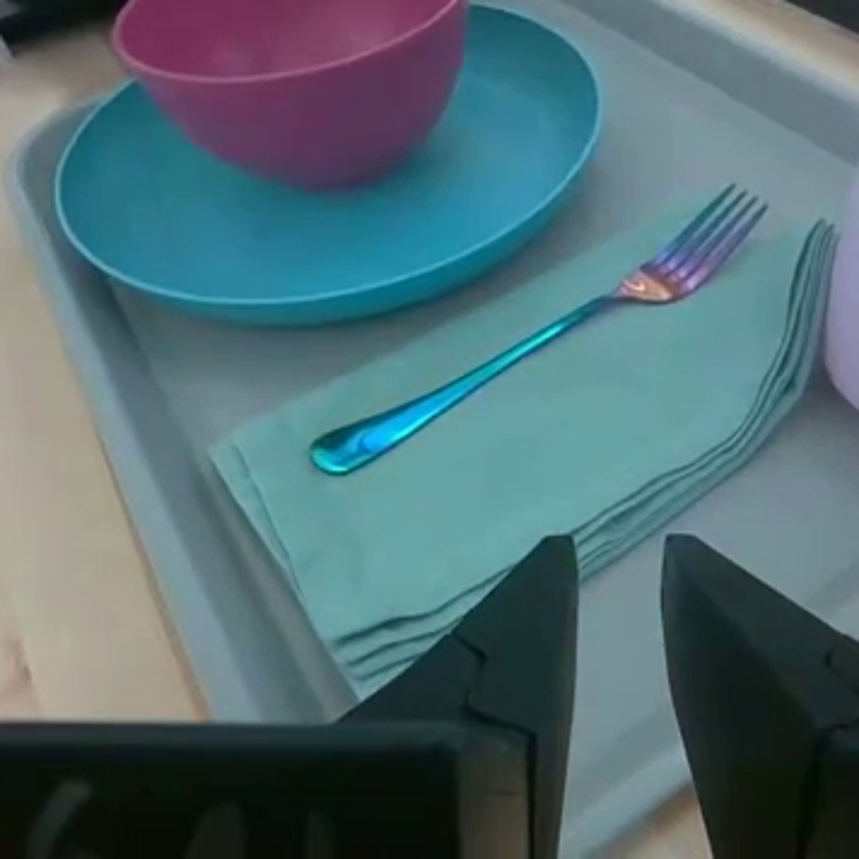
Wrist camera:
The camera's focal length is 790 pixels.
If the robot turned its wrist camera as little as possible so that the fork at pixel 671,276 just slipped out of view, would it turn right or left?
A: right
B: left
B
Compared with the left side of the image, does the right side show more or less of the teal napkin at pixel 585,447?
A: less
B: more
B
